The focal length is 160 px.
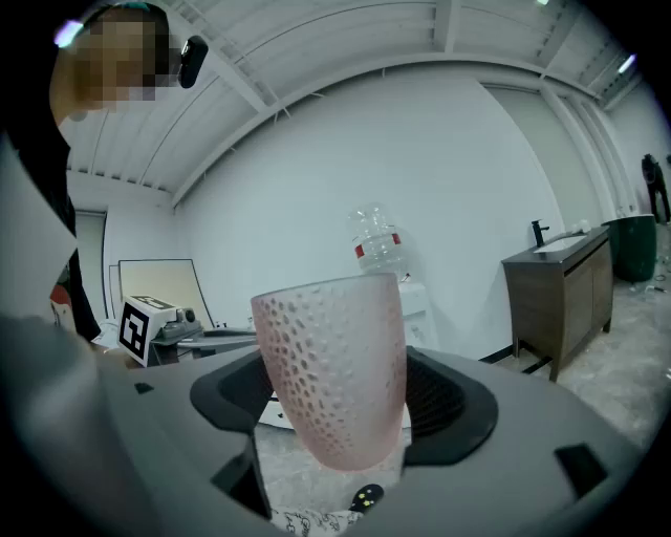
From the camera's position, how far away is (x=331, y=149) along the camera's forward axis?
105.9 cm

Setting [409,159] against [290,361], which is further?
[409,159]

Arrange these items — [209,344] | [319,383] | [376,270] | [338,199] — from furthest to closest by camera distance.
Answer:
[338,199] > [376,270] > [209,344] > [319,383]

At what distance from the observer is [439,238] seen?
88.4 cm

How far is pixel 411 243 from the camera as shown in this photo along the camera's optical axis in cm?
93.3

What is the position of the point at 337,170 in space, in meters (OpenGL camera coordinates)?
(0.005, 0.710, -1.053)

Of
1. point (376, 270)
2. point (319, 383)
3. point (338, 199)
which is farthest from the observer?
point (338, 199)

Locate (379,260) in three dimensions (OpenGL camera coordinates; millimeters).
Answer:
(203, 32, -738)

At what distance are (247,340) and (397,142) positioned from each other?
1.36 meters

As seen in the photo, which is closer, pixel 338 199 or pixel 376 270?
pixel 376 270

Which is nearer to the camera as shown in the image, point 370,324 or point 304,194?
point 370,324

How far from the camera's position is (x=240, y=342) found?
0.15 metres

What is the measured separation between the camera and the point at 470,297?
2.740 feet

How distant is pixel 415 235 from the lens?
36.40 inches

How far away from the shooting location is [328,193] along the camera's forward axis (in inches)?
42.34

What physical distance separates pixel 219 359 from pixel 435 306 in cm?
110.4

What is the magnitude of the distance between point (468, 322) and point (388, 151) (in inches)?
50.73

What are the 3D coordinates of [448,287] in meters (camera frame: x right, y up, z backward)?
(0.705, -0.129, -0.876)

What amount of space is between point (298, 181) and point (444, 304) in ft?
4.49

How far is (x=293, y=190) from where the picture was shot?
115.7 centimetres

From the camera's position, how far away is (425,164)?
2.890 feet

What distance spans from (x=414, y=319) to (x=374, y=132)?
4.215 ft

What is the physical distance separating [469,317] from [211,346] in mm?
1249
